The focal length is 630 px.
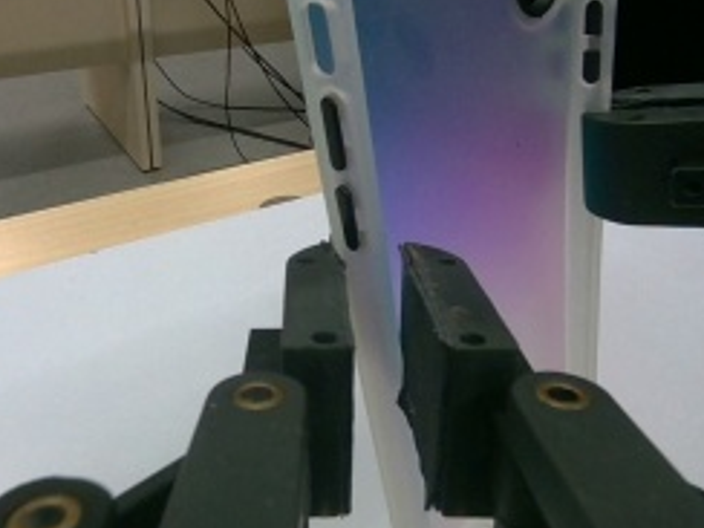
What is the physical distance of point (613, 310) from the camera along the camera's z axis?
0.387 m

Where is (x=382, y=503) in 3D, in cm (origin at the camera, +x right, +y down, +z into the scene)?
(1.3, 10.1, 26.7)

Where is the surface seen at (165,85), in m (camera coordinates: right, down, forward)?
(-0.647, -0.622, 2.133)

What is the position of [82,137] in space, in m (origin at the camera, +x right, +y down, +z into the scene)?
(-0.870, -0.409, 1.966)

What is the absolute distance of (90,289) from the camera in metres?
0.354

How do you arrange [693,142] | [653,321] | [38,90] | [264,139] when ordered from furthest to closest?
[38,90], [264,139], [653,321], [693,142]

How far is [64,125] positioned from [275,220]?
1883mm

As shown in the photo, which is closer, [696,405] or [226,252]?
[696,405]

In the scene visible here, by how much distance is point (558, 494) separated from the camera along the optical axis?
5.6 cm

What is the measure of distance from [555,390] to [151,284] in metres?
0.327

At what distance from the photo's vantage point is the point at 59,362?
1.009 ft

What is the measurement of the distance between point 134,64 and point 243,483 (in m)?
1.773

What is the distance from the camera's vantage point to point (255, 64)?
6.523 ft

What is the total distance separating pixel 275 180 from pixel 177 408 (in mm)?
258

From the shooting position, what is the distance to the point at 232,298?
14.23 inches

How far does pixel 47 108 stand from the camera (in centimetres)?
210.6

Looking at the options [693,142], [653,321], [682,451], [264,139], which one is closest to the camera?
[693,142]

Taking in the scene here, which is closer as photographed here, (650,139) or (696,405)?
(650,139)

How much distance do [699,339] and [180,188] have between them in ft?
1.208

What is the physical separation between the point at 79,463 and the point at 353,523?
12.0cm

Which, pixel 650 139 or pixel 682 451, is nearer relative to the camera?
pixel 650 139

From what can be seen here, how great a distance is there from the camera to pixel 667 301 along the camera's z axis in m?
0.399

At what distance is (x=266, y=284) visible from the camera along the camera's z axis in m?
0.376
